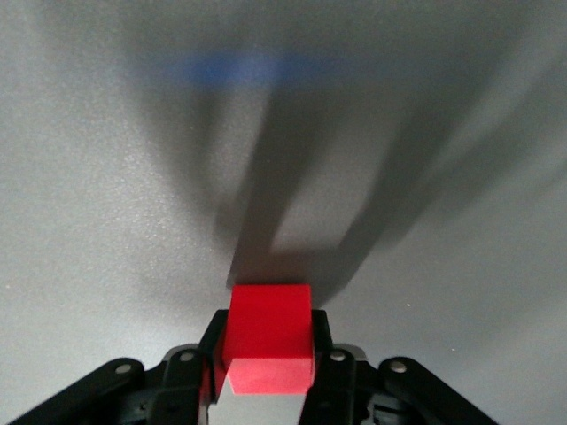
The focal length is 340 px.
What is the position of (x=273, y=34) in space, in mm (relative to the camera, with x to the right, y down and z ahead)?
(-3, -48, 91)

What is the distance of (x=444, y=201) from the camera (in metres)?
0.130

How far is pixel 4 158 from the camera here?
0.366ft

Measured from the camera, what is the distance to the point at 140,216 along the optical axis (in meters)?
0.130

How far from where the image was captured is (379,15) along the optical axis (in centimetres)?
8.9

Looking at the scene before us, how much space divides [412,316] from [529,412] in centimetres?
20.3

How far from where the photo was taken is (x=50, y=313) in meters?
0.168

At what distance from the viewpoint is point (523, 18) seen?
3.55 inches

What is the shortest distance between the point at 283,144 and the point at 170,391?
0.264ft

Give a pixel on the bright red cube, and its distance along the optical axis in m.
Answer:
(269, 337), 0.132 m

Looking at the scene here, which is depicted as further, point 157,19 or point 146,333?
point 146,333

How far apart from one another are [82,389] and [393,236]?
0.397 feet

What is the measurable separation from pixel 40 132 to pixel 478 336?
23.3cm

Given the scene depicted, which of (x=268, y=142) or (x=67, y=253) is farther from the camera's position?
(x=67, y=253)

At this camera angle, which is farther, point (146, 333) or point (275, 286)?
point (146, 333)

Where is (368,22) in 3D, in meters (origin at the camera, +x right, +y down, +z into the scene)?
(0.022, -0.050, 0.090)

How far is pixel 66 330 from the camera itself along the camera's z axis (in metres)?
0.178

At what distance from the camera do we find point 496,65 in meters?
0.098
